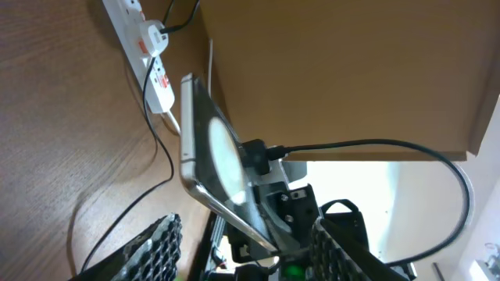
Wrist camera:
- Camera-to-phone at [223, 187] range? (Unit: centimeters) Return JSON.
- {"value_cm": 12.5}
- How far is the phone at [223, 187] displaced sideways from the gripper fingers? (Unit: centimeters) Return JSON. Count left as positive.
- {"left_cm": 1.3}
